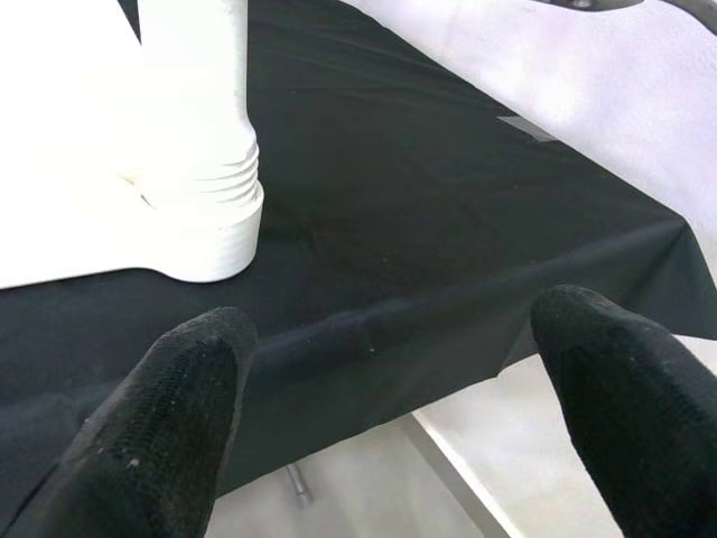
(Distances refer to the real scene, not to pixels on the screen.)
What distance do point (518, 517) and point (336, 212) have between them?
0.818 m

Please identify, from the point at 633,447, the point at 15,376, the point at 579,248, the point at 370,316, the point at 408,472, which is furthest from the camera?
the point at 408,472

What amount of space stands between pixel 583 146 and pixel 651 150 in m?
0.083

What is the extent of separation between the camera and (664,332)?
0.075m

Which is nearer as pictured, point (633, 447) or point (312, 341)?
point (633, 447)

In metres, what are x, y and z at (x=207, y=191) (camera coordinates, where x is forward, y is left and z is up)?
(0.226, 0.077, 0.038)

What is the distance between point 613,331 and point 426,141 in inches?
16.24

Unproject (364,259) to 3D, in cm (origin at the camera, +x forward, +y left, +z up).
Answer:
(29.6, -0.2, 0.5)

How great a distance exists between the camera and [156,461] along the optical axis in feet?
0.200

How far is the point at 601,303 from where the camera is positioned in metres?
0.087

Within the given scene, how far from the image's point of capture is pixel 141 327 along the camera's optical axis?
21.8 centimetres

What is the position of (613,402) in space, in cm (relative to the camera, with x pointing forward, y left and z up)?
(7.2, -4.0, -2.2)

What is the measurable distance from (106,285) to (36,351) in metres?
0.044

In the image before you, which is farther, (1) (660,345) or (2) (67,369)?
(2) (67,369)

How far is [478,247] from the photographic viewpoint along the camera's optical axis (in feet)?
1.106

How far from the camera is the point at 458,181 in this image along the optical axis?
412 millimetres

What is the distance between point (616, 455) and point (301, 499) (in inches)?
36.79

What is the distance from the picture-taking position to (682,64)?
1.549ft

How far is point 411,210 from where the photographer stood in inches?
14.07

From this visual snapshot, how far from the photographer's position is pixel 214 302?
23.8 cm

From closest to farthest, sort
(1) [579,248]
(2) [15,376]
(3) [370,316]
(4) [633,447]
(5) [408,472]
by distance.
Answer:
1. (4) [633,447]
2. (2) [15,376]
3. (3) [370,316]
4. (1) [579,248]
5. (5) [408,472]

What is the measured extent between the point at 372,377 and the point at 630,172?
1.463 ft

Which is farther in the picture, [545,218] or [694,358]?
[545,218]
